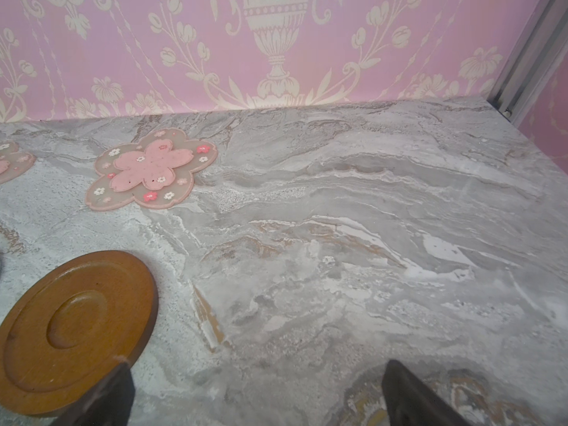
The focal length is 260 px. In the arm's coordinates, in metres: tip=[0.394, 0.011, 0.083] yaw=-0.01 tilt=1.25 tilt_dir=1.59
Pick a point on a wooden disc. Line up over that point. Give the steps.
Wooden disc: pixel (70, 330)
Going straight down, the gripper lands at: (264, 420)
Gap right in the image: about -0.137 m
Gap up in the image: about 0.053 m
Image right, in the arm's axes = (cos(yaw), sin(yaw)) = (cos(-0.01), sin(-0.01)) = (1.000, -0.010)
Image up, in the arm's axes = (-sin(yaw), cos(yaw)) = (0.010, 1.000)
Move = gap right * image right + gap up * image up = -0.137 * (1.000, -0.010) + 0.053 * (0.010, 1.000) = (-0.136, 0.054) m
Target = tip + move = (0.394, 0.011) + (-0.136, 0.054) = (0.258, 0.065) m
Distance to move = sqrt((-0.136)^2 + 0.054^2) = 0.146 m
Lined up before the move (within 0.02 m)? 0.146 >= 0.02, so no
